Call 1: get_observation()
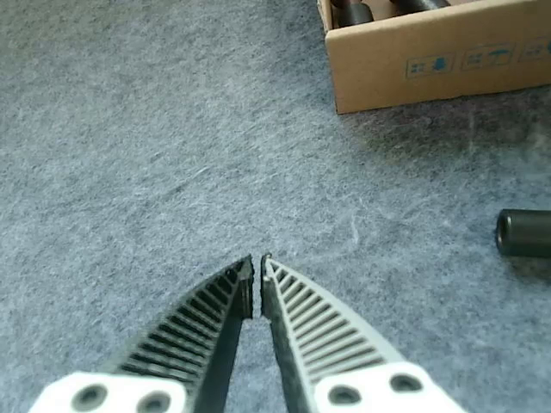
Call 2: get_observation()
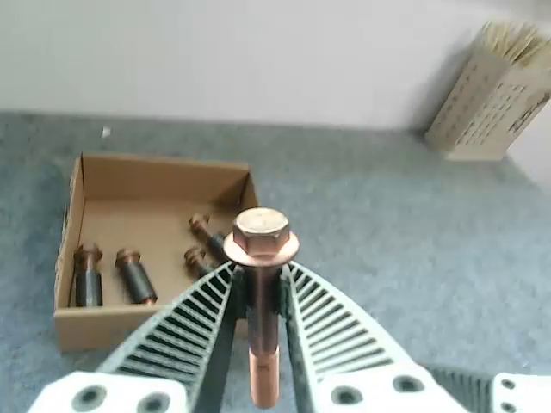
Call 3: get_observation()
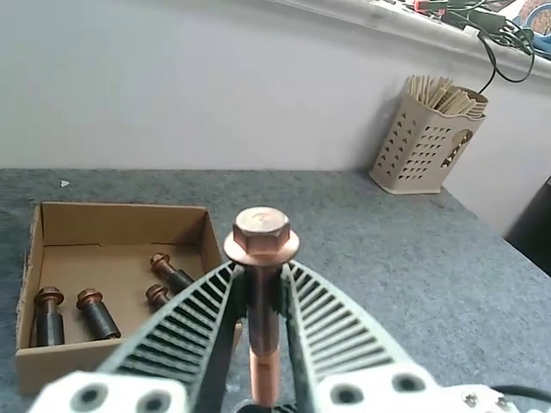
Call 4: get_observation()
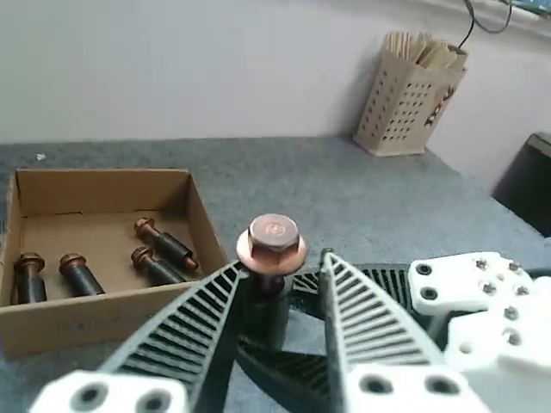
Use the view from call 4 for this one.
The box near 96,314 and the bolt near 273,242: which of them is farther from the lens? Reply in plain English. I'd go with the box.
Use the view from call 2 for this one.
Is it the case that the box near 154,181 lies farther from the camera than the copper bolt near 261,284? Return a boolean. true
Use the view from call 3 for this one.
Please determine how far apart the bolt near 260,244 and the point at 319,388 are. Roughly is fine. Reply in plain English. It's about 2 inches.
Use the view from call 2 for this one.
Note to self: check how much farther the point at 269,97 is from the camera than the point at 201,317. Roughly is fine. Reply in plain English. Estimated 16 inches.
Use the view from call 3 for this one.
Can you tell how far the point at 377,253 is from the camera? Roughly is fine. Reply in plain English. It's about 21 inches away.
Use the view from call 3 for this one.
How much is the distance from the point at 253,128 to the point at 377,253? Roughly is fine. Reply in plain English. My estimate is 10 inches.
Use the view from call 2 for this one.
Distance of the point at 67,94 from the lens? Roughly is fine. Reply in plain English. It's roughly 17 inches from the lens.
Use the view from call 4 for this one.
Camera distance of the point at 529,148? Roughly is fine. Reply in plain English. Somewhere near 41 inches.
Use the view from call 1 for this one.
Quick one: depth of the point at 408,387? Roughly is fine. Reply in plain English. Close to 3 inches.
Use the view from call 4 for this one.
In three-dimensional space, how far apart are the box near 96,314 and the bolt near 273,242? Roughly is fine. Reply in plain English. Straight line: 8 inches.
